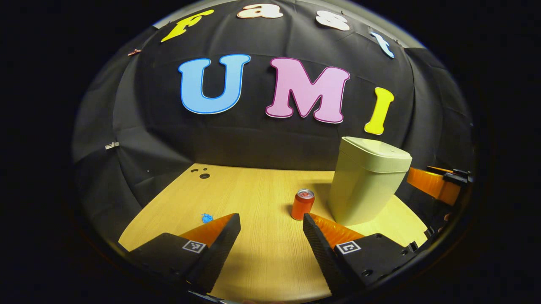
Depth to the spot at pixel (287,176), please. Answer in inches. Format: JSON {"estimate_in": 26.2}
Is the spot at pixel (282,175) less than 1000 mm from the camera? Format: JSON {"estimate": true}
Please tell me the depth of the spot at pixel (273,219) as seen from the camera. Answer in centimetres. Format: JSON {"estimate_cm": 39.6}
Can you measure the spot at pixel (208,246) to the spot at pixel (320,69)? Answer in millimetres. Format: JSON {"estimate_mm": 694}
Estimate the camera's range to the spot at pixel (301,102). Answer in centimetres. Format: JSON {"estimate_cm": 52.8}
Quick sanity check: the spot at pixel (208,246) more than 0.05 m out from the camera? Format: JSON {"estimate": true}
